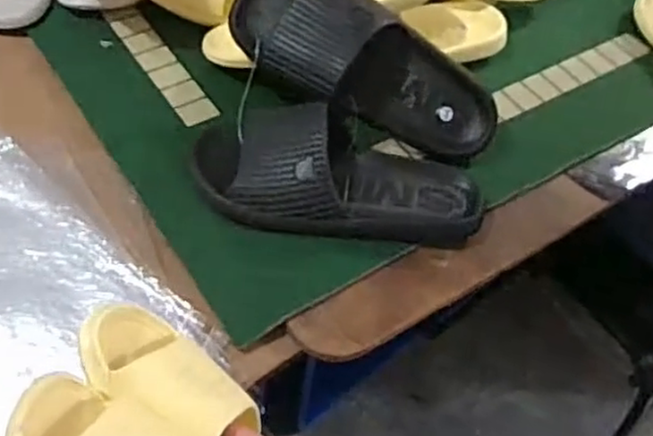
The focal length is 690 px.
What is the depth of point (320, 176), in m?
0.617
